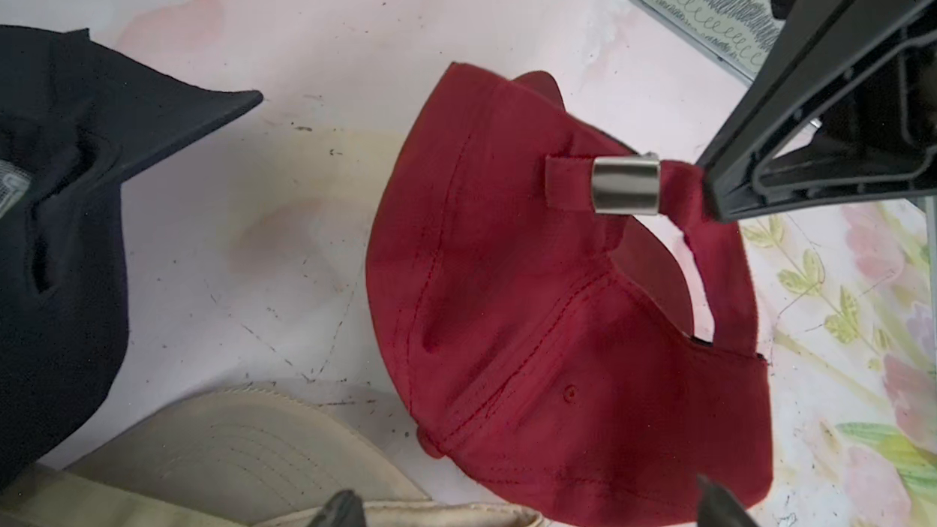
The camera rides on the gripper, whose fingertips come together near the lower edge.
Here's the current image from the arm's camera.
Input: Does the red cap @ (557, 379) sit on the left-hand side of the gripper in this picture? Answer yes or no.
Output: No
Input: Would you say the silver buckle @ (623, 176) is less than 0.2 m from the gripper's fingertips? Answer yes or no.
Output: Yes
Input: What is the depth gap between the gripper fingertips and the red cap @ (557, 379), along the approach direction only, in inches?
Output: Roughly 4.3 in
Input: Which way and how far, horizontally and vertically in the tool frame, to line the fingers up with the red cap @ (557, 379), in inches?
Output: 0.5 in to the right, 2.6 in down
